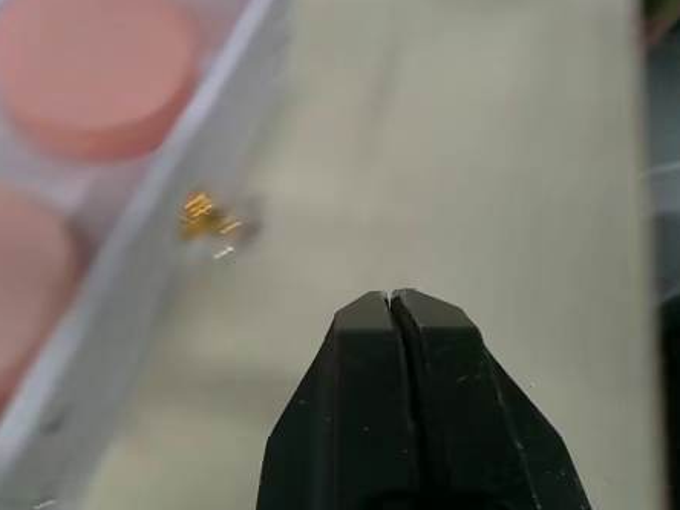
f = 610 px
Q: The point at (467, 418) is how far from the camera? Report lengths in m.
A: The depth is 0.064 m.
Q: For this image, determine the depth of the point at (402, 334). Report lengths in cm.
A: 7.8 cm, roughly.
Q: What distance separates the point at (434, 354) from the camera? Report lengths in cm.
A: 7.1 cm from the camera.
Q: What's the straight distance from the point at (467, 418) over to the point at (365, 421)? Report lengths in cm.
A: It comes to 1.1 cm.
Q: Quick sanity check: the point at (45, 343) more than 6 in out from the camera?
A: no
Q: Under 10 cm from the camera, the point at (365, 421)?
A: yes
